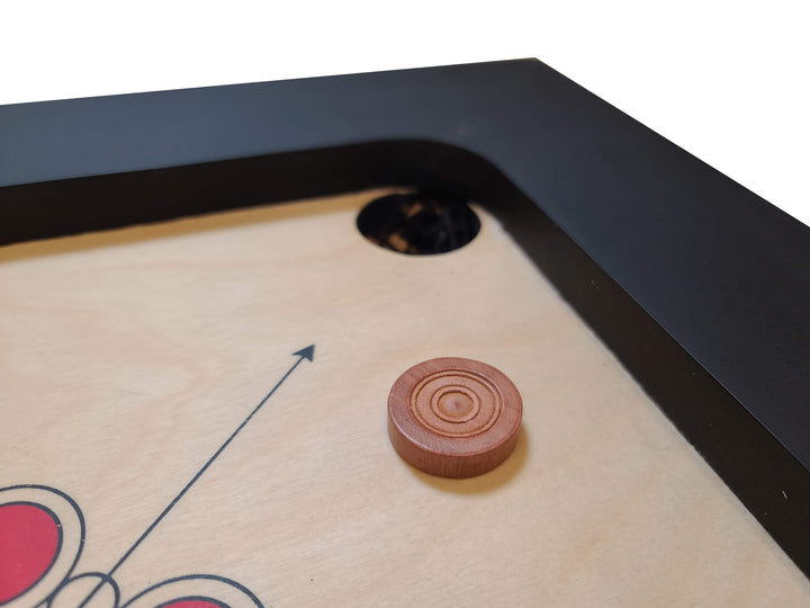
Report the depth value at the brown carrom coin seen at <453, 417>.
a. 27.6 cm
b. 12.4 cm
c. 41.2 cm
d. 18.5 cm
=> a
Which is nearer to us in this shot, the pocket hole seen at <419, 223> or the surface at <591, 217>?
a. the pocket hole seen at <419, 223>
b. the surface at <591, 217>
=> b
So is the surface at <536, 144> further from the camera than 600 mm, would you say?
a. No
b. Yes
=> a
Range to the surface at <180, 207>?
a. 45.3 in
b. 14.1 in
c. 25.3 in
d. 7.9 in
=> b
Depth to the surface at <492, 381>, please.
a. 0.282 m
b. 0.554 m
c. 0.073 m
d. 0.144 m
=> a
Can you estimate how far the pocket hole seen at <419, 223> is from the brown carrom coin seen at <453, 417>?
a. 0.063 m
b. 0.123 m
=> b
